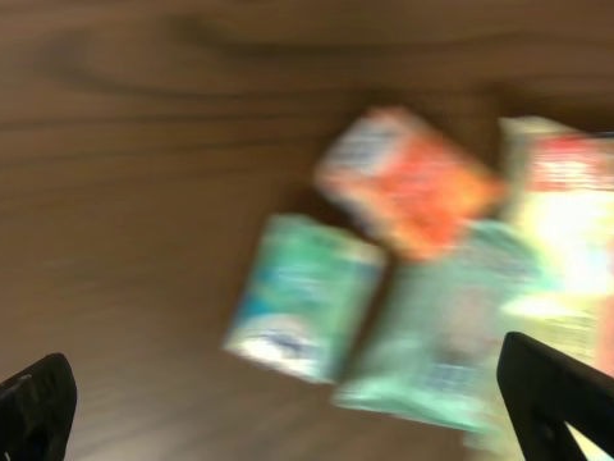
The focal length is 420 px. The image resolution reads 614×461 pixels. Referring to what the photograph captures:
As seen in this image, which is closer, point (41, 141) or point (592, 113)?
point (41, 141)

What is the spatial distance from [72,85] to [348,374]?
0.747ft

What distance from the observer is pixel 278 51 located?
0.804 ft

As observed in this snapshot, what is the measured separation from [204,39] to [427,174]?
0.15 meters

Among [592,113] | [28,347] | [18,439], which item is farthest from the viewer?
[592,113]

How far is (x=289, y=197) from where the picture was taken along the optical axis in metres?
0.24

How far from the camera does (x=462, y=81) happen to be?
0.868 feet

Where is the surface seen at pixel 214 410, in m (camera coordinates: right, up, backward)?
(-0.052, -0.100, -0.227)

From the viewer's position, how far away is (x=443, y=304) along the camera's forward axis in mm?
223

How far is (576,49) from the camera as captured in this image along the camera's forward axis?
280 mm

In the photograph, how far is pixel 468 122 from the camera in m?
0.26

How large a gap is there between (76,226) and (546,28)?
1.032ft

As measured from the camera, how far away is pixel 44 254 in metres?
0.22

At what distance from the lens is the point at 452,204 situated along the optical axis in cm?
21.6

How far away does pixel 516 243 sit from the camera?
9.14 inches

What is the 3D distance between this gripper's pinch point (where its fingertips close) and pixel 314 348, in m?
0.12

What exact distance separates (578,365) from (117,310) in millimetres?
210

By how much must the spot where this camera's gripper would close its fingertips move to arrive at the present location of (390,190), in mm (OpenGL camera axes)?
(49, 55, -119)

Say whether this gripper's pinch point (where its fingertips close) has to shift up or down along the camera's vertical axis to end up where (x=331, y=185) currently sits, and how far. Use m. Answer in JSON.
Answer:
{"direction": "up", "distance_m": 0.058}

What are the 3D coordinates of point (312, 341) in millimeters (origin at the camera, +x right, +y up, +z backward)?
(2, -55, -208)

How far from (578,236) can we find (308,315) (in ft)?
0.48

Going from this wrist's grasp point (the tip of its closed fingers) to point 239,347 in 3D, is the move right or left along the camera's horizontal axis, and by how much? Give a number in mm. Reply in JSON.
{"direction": "left", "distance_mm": 30}

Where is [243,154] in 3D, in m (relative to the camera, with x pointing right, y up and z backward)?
(-0.037, 0.044, -0.238)

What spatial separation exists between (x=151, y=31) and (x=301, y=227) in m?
0.14

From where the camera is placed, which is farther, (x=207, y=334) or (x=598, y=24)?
(x=598, y=24)

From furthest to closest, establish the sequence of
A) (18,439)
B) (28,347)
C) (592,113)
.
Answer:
(592,113), (28,347), (18,439)

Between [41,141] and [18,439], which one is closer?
[18,439]
